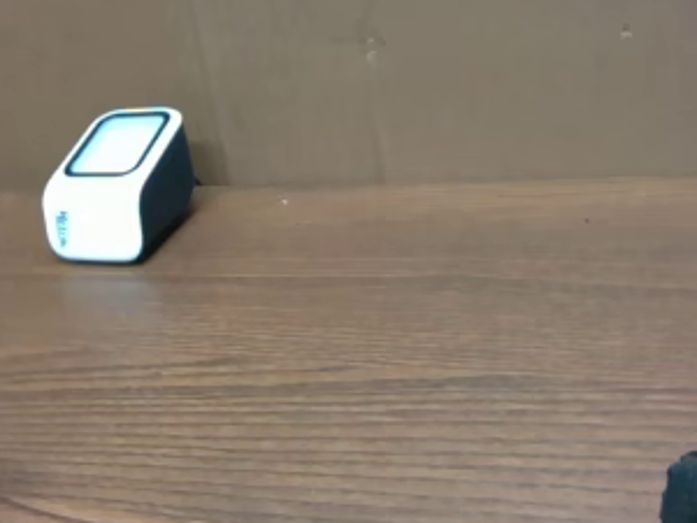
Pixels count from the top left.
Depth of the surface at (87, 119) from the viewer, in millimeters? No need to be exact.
The image puts the surface at (87, 119) at a depth of 717 mm.

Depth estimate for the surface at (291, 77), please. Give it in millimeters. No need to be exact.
The surface at (291, 77) has a depth from the camera of 637 mm.

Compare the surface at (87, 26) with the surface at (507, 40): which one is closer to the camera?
Of the two, the surface at (87, 26) and the surface at (507, 40), the one nearest the camera is the surface at (507, 40).

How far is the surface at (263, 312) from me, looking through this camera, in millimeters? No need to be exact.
In this image, the depth of the surface at (263, 312) is roughly 499 mm.

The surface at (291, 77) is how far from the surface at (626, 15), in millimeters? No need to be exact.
The surface at (626, 15) and the surface at (291, 77) sit about 267 mm from each other.

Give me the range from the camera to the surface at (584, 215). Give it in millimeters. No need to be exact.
The estimated depth of the surface at (584, 215) from the camera is 563 mm.

